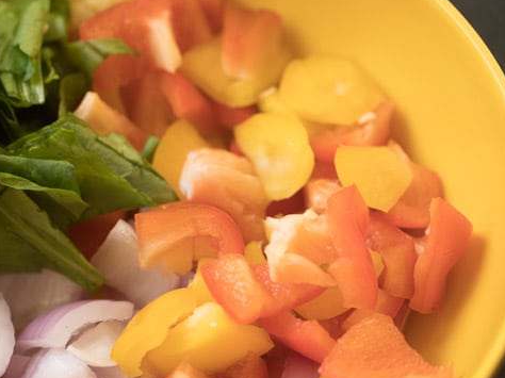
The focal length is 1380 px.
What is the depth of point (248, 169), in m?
0.429
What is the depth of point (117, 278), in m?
0.419
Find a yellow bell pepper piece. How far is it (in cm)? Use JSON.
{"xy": [207, 342], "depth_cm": 37.8}
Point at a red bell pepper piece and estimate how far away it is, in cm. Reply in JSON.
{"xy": [386, 367], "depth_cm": 36.3}
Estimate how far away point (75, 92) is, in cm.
44.2
